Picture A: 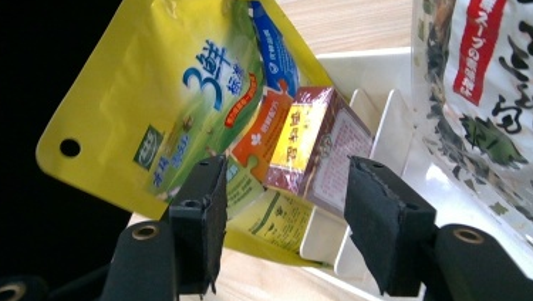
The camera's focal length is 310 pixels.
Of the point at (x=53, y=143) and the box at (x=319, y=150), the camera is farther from the box at (x=319, y=150).
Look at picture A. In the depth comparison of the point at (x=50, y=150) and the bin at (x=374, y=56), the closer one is the point at (x=50, y=150).
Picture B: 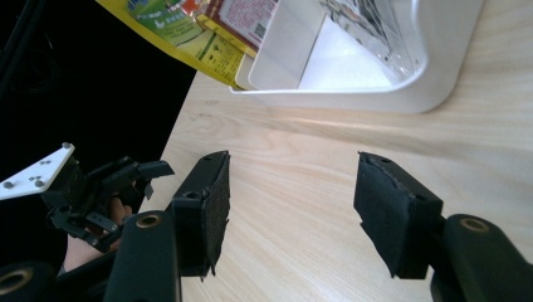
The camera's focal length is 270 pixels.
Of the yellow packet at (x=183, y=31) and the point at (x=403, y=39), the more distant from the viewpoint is the yellow packet at (x=183, y=31).
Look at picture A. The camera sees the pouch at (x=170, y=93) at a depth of 13.8 centimeters.
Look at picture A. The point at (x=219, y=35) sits 15.1 centimeters from the camera.
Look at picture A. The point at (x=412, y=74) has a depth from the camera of 17.1 centimeters.
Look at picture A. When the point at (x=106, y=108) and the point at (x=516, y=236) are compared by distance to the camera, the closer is the point at (x=106, y=108).
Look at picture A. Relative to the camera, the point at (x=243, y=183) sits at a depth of 16.3 centimeters.
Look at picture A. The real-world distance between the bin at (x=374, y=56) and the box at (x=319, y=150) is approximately 7.9 centimeters.
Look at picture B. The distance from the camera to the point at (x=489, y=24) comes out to 17.8 centimeters.
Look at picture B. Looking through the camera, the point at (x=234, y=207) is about 32.3 centimeters away.
